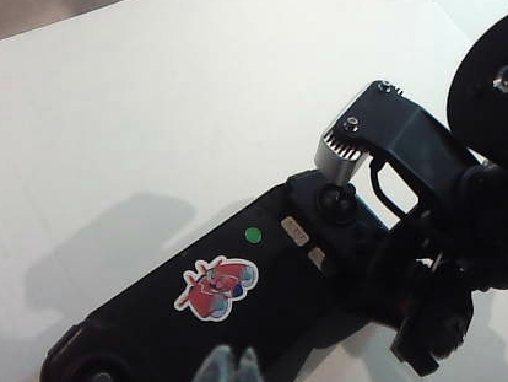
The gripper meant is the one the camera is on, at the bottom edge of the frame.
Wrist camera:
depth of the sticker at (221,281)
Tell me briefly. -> About 32.4 centimetres from the camera.
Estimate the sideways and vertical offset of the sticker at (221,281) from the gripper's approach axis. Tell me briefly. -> It's 3.1 centimetres to the left and 14.4 centimetres down.
